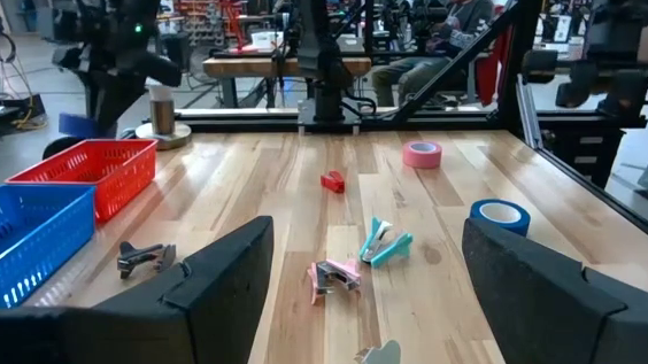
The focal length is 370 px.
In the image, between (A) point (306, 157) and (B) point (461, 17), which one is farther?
(B) point (461, 17)

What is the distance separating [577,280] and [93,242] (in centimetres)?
46.8

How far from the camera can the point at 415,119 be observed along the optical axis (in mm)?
745

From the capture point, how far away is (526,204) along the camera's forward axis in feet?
1.54

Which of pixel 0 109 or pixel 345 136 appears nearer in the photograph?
pixel 345 136

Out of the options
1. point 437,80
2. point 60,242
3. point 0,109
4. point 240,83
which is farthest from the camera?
point 0,109

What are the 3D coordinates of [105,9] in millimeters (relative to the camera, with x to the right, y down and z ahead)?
(-260, -205, 445)

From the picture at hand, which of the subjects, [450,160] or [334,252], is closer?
[334,252]

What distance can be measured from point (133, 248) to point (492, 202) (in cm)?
39.7

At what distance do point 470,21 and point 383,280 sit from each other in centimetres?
231.6

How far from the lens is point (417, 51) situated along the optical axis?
1.81 m

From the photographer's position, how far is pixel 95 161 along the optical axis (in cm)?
55.6

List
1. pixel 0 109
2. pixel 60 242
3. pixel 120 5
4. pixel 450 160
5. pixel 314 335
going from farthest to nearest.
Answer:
1. pixel 0 109
2. pixel 450 160
3. pixel 120 5
4. pixel 60 242
5. pixel 314 335

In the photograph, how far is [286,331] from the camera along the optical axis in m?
0.30

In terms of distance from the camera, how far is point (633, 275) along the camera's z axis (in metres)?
0.35

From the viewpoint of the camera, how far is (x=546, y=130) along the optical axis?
2.313 ft

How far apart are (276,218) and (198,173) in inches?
7.49

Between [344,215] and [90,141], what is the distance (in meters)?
0.39

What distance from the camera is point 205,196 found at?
0.51 m

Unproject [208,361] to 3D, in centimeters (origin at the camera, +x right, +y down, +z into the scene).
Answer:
(-2.1, 3.2, 6.7)

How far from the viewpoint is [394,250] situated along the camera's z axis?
37.5 centimetres

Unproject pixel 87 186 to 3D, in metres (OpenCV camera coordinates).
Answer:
(-0.259, 0.005, 0.416)

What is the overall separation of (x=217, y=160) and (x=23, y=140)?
349.9 centimetres
